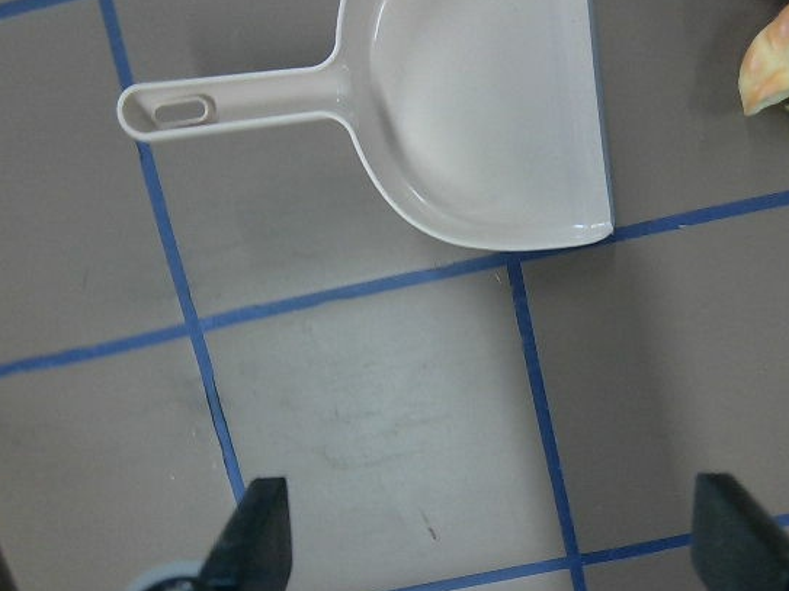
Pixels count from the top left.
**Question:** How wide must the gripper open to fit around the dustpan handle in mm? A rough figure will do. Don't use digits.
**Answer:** thirty-two millimetres

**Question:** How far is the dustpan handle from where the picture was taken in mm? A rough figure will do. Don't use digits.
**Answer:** three hundred ninety-four millimetres

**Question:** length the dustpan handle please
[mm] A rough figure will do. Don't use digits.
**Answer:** one hundred twenty-eight millimetres

